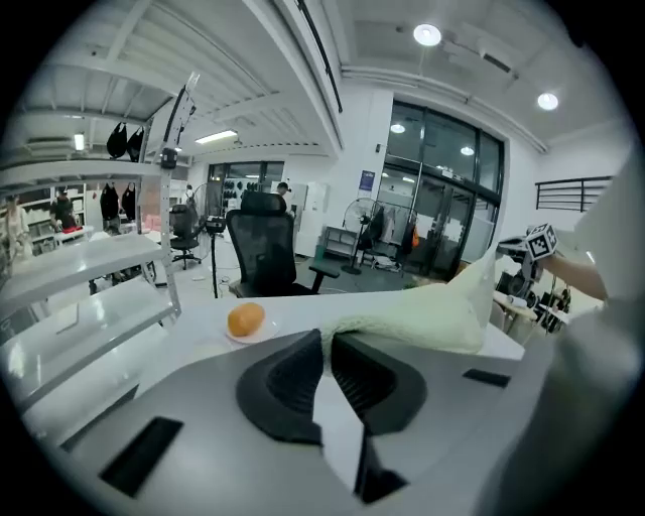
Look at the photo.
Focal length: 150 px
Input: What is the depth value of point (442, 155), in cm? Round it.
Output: Approx. 274 cm
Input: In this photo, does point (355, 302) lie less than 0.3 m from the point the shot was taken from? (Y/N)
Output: N
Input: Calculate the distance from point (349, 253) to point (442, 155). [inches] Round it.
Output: Approx. 136 in
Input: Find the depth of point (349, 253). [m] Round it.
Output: Approx. 3.44 m
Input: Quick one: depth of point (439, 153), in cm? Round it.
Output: Approx. 275 cm
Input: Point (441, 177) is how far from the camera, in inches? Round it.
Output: Approx. 113 in
